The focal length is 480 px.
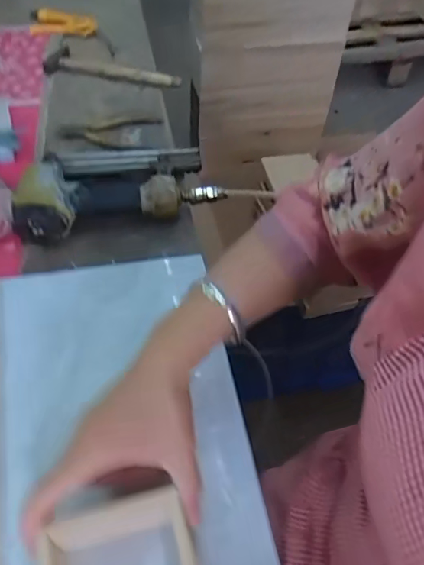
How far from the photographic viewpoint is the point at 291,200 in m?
0.41

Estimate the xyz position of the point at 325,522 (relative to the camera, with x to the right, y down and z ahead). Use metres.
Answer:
(0.101, 0.214, 0.424)

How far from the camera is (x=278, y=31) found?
2.849 feet

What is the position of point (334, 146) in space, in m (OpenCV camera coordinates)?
(0.288, -0.319, 1.119)

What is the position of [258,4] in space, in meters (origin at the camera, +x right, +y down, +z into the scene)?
(0.080, -0.477, 0.821)

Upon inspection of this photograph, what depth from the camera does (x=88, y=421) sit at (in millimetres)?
358

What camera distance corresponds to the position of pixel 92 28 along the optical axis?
93.2cm

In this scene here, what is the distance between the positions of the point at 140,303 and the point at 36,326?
4.29 inches

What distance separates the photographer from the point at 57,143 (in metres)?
0.73

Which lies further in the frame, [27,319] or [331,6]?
[331,6]

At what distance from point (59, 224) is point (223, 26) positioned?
50.4 cm

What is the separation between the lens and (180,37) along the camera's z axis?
4.273 ft

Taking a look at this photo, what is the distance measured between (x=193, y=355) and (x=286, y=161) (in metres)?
0.65

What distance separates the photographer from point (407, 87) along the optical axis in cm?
219.0

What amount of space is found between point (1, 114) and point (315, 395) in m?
0.83

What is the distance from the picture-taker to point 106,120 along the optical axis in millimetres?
743

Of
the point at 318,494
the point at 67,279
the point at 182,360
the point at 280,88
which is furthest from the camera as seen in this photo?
the point at 280,88

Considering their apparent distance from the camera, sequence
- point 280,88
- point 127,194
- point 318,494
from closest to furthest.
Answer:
1. point 318,494
2. point 127,194
3. point 280,88

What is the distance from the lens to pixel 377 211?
310 millimetres

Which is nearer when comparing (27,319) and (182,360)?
(182,360)

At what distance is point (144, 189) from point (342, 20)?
1.890ft

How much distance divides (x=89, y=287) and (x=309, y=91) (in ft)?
2.31

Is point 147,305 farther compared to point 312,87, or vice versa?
point 312,87
